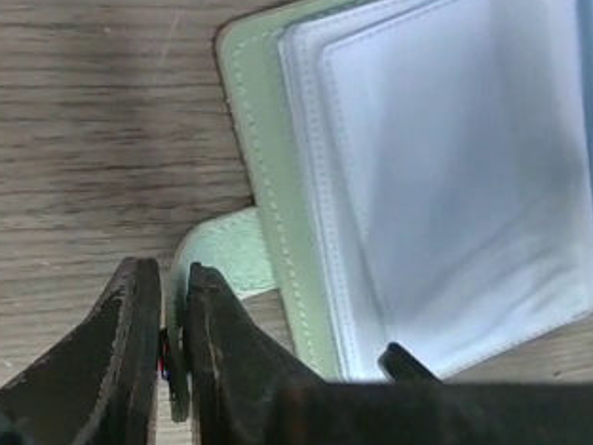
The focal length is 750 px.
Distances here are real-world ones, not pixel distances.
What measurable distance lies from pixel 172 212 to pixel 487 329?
89 mm

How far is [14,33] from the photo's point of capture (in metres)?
0.131

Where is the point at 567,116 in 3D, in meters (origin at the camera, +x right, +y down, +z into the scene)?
(0.063, -0.025, 0.184)

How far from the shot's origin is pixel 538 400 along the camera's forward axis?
0.037 metres

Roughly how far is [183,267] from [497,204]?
7.7 centimetres

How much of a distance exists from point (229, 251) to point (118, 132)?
3.8 cm

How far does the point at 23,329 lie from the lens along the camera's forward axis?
15.5cm

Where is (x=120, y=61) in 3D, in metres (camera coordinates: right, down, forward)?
(-0.034, -0.031, 0.141)

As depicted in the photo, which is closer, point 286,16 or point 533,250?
point 286,16

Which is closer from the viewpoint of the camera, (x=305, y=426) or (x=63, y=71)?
(x=305, y=426)

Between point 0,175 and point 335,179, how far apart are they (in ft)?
0.236

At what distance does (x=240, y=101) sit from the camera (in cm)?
15.4

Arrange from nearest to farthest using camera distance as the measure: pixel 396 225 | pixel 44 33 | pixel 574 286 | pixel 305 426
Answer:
pixel 305 426
pixel 44 33
pixel 396 225
pixel 574 286

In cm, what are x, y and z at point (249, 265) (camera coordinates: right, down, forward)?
(-1.1, 1.0, 17.0)

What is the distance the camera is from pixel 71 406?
2.97 inches

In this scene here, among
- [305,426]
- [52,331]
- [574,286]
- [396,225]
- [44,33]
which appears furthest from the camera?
[574,286]

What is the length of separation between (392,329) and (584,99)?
0.071m

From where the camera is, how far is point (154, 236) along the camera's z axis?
15.9 centimetres

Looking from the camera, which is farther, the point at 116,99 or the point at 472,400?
the point at 116,99

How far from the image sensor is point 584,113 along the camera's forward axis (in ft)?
0.606

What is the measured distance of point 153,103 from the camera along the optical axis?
14.7cm

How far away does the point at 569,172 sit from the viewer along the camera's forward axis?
190 millimetres

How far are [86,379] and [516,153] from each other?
12.9 cm
